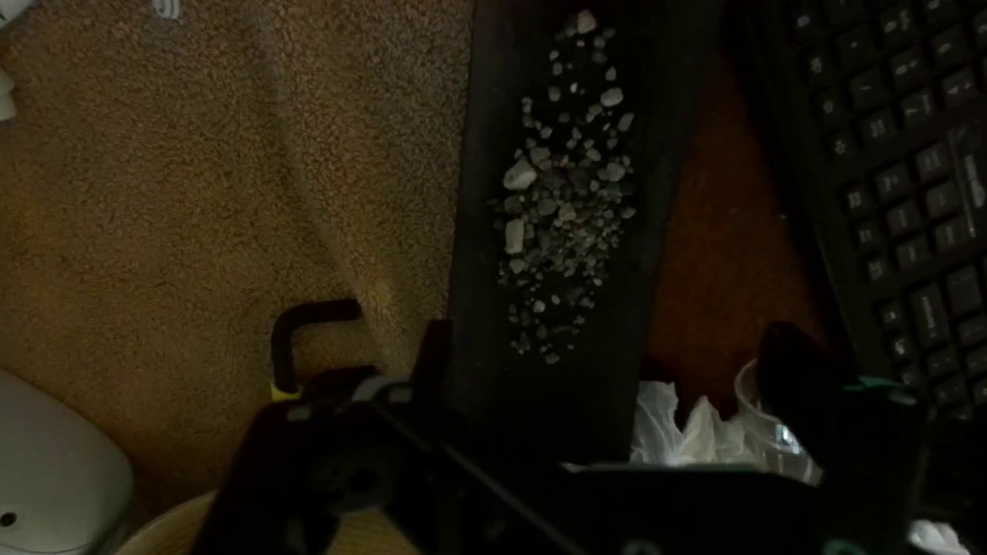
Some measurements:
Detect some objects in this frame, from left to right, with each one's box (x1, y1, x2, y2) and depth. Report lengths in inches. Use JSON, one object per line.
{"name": "brown towel", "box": [0, 0, 472, 506], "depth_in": 11.0}
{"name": "white plastic device", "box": [0, 370, 133, 555], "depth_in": 10.8}
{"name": "black tray", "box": [443, 0, 723, 462], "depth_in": 11.6}
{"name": "clear plastic cup", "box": [734, 359, 821, 485], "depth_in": 11.4}
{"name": "black keyboard", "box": [743, 0, 987, 419], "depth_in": 9.8}

